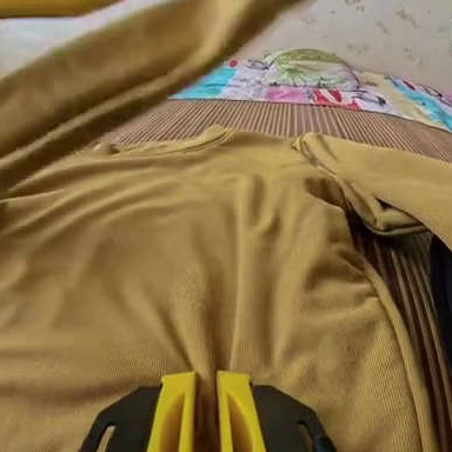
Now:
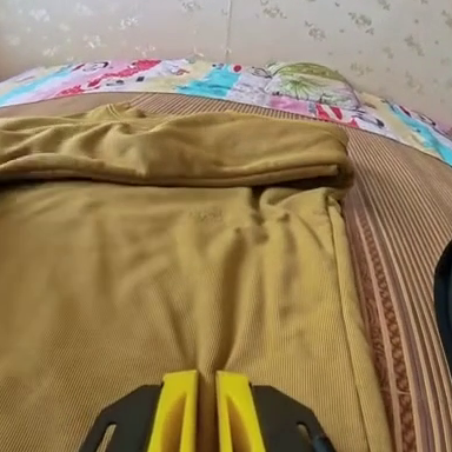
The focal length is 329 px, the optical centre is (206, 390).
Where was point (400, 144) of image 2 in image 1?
[404, 120]
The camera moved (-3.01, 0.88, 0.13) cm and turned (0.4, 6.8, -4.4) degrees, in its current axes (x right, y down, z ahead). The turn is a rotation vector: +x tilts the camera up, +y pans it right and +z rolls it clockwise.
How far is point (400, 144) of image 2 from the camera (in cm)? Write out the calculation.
In image 1: (404, 120)
Lens distortion: too large to triangulate
Depth by eye ≈ 56.4 cm
